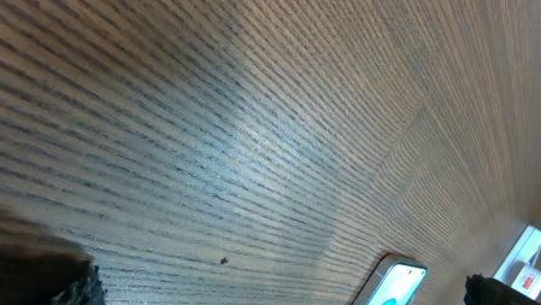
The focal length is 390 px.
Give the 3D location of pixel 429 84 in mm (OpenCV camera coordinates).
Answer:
(70, -30, 168)

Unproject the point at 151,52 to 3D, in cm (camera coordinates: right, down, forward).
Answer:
(-2.5, -2.1, 8.4)

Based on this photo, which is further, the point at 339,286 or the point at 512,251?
the point at 512,251

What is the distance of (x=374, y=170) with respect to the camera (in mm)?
170

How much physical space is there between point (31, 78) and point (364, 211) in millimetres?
146

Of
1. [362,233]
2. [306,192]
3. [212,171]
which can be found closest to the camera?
[212,171]

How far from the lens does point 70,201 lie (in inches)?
3.42

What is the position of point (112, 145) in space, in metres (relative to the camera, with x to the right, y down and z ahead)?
(-0.034, -0.002, 0.087)

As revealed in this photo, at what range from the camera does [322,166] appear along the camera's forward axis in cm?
14.3

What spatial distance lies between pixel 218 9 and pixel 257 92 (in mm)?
25

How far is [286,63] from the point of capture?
0.358 ft

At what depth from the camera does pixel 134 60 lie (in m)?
0.08

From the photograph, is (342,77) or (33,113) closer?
(33,113)

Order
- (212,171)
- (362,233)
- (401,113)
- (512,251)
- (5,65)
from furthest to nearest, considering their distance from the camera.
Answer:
1. (512,251)
2. (362,233)
3. (401,113)
4. (212,171)
5. (5,65)

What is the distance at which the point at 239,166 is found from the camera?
0.12 metres

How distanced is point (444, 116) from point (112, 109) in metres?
0.16

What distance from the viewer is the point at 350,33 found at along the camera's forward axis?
0.12 metres

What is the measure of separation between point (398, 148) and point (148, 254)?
11.7 centimetres

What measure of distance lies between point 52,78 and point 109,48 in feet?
0.04

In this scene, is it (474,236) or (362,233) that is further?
(474,236)

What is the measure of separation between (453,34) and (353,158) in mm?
69

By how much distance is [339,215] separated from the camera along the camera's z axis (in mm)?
167

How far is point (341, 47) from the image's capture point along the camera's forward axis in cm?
12.0
